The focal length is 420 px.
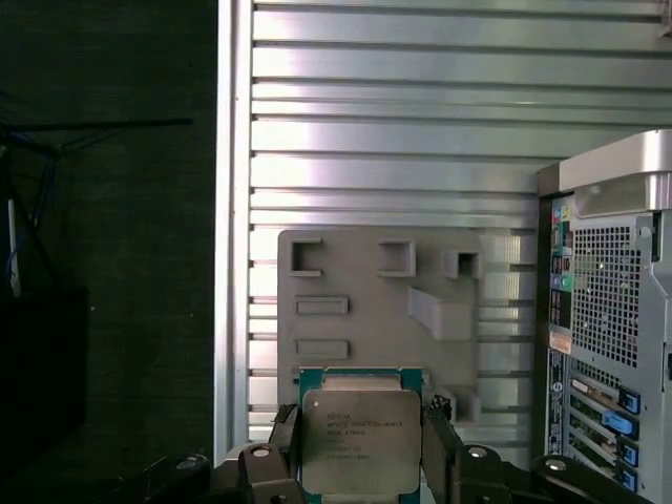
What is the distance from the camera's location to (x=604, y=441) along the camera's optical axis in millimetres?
375

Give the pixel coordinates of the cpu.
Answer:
(359, 439)

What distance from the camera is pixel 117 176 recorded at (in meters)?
1.275

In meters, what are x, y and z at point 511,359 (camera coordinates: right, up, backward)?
(0.197, -0.114, -0.461)

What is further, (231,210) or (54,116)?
(54,116)

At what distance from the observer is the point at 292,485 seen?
9.3 centimetres

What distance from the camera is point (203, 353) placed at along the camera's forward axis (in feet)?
4.226

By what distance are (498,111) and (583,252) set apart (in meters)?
0.178

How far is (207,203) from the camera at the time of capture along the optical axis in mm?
1275

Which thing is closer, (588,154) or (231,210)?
(588,154)

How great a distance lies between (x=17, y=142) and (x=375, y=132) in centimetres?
101.2

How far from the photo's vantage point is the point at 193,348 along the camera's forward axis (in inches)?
50.66

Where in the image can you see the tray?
(378,299)

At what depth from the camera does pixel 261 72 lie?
1.480 feet

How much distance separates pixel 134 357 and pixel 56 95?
2.780 ft

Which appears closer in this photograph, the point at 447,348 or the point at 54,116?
the point at 447,348

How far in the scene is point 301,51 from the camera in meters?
0.451

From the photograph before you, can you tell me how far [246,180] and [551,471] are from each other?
0.402 metres

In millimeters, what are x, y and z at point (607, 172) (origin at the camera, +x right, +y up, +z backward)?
(219, 68, -331)
